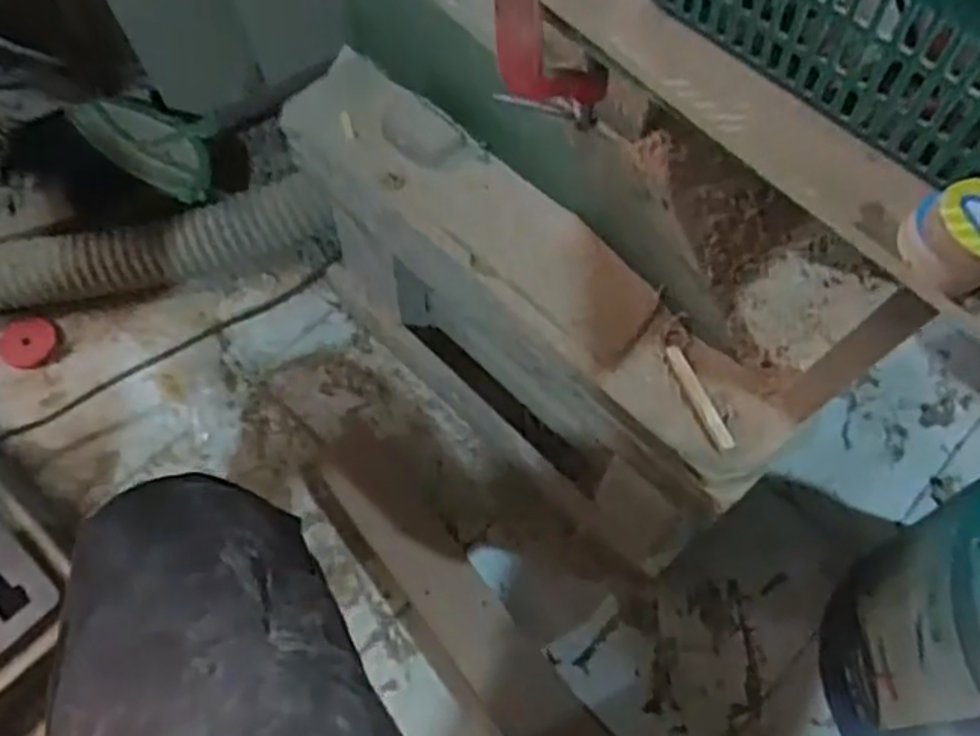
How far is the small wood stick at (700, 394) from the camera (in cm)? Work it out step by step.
Edges: (667, 345), (729, 450)
Real span ≈ 7.9 cm
Span in pixels = sqrt((729 - 667)^2 + (450 - 345)^2) = 122 px
Focal length ≈ 840 px
Distance = focal length * real span / span in pixels = 840 * 7.9 / 122 = 54.4 cm
